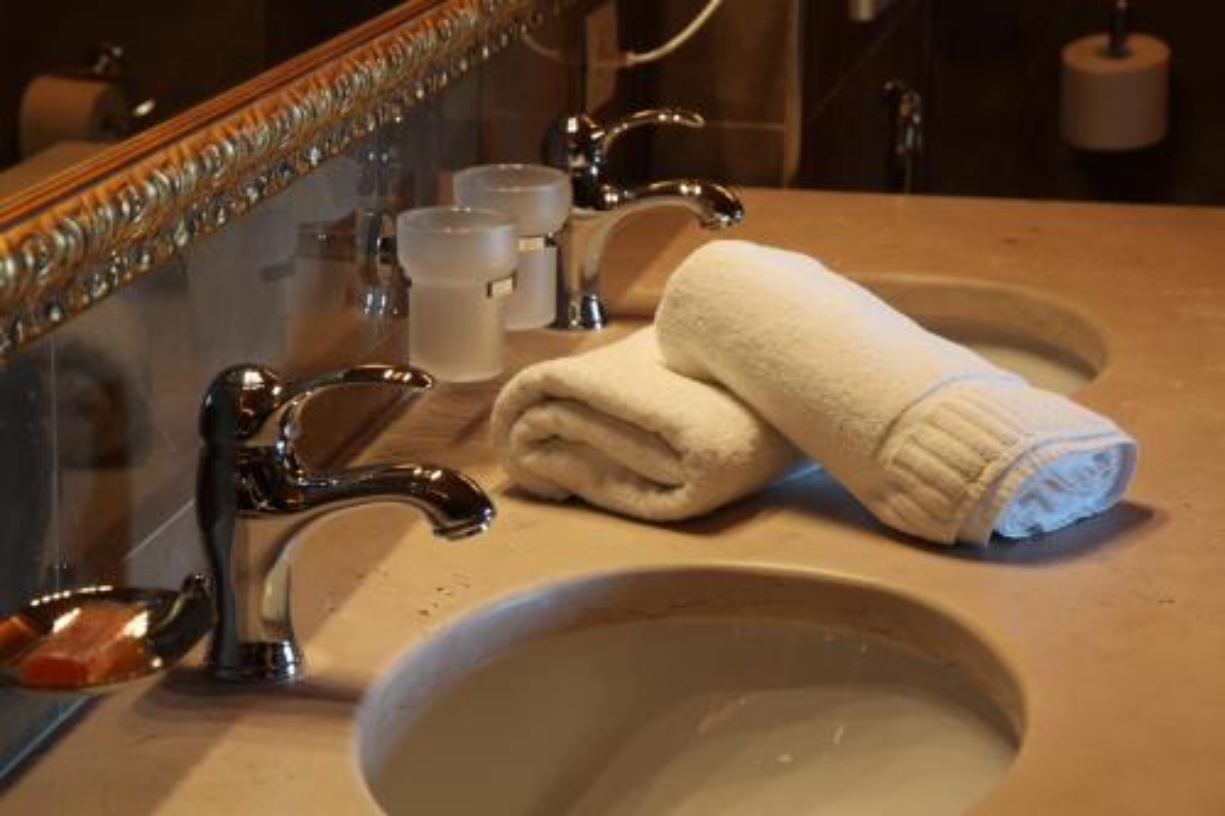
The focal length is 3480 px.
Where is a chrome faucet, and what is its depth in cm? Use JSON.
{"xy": [287, 503], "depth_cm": 169.2}
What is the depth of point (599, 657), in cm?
183.2
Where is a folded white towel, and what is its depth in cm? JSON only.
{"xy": [888, 398], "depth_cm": 184.4}
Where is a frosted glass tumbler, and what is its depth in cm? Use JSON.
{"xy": [456, 287], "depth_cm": 200.9}
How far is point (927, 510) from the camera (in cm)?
183.5
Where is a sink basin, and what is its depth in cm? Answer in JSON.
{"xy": [1003, 327], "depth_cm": 226.4}
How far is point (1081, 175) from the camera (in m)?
4.057
